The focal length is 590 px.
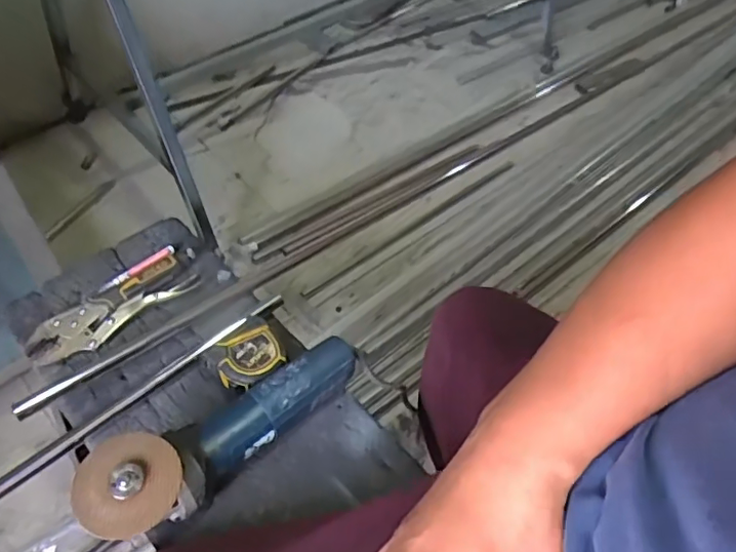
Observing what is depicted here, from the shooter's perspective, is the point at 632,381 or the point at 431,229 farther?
the point at 431,229

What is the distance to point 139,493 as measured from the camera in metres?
0.510

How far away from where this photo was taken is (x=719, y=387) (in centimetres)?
29.1

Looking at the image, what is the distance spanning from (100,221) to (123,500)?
87.3cm

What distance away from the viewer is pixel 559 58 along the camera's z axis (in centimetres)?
168.6

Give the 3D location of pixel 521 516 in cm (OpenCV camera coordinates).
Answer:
(7.2, 11.3, 27.7)

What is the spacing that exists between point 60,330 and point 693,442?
0.645 metres

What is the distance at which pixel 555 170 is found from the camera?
1.419 meters

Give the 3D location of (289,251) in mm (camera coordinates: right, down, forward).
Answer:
(-169, -52, 1268)

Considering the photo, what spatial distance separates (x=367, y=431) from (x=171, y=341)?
0.254 m

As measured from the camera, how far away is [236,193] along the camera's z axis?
1364mm

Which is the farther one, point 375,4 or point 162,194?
point 375,4

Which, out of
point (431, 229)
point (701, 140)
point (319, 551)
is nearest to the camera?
point (319, 551)

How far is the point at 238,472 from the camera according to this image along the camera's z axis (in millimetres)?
615

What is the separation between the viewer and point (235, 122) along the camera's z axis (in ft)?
4.764

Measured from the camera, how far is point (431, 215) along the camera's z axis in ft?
4.489

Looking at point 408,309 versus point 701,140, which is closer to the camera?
point 408,309

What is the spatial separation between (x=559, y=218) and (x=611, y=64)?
0.649 meters

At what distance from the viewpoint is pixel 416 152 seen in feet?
4.765

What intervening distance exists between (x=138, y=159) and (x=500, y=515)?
132.0 centimetres

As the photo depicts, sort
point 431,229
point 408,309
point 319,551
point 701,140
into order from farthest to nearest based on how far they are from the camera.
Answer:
point 701,140, point 431,229, point 408,309, point 319,551

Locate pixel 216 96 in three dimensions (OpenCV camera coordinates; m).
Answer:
(-0.372, -0.440, 1.449)

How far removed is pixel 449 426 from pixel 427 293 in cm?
52.9
